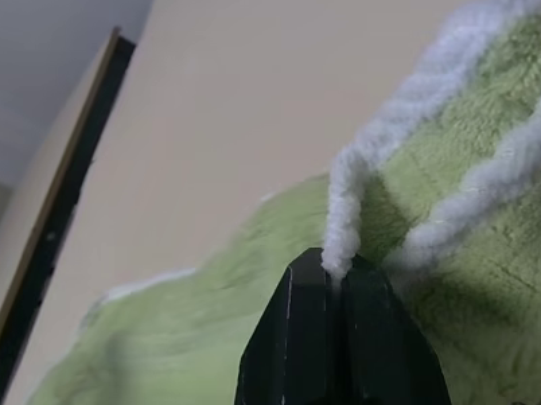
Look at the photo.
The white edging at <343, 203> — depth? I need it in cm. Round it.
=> ~12cm
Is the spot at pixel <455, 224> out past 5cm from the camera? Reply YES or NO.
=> YES
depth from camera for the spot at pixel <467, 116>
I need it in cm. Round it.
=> ~11cm
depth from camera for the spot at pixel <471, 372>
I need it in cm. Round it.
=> ~11cm
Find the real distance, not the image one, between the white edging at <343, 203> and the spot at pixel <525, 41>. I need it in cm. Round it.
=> ~5cm
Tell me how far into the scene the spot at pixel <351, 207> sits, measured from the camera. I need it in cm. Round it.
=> ~12cm
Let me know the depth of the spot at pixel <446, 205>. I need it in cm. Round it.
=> ~11cm
